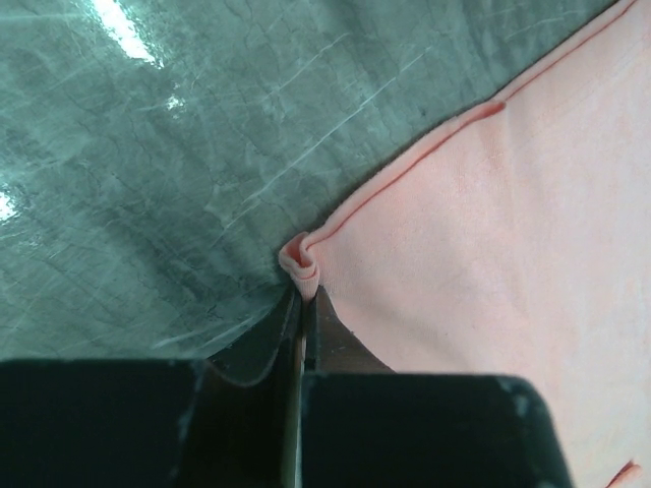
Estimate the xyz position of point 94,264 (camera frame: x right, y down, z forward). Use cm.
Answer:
(-6.9, 0.5, 11.9)

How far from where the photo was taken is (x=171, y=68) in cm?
11.2

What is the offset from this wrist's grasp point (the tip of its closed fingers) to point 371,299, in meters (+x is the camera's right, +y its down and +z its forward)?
(0.027, 0.005, 0.025)

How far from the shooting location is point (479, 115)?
6.53 inches

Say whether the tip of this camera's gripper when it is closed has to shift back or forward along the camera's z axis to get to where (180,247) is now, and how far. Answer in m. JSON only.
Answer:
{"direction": "back", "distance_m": 0.021}

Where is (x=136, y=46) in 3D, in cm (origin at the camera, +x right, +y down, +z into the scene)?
(-5.1, -5.4, 10.7)

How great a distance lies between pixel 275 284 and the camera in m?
0.148

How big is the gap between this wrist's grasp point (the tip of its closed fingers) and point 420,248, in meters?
0.059

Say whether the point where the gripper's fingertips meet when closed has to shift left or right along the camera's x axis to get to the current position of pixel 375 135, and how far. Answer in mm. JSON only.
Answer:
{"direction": "right", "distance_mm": 25}

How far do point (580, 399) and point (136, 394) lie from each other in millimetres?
347

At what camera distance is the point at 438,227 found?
0.178 meters

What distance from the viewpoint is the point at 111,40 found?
0.104 metres

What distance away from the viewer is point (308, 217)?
146 millimetres

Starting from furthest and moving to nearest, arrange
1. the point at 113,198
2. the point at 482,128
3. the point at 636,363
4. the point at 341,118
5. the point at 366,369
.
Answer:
the point at 636,363
the point at 482,128
the point at 341,118
the point at 113,198
the point at 366,369

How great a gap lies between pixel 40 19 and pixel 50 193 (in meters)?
0.043

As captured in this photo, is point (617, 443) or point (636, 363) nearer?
point (636, 363)

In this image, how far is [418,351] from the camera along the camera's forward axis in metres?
0.197

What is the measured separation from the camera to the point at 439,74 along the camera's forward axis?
0.152 m

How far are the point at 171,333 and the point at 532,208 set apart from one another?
0.178 m

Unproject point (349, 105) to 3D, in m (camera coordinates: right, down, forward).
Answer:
(0.009, -0.050, 0.139)

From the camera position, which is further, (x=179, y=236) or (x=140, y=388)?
(x=179, y=236)

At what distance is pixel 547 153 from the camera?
193 mm

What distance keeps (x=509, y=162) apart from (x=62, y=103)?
0.173 metres

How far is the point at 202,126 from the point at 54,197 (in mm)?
46

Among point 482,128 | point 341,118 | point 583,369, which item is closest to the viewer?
point 341,118

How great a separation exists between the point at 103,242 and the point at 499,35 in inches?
6.54
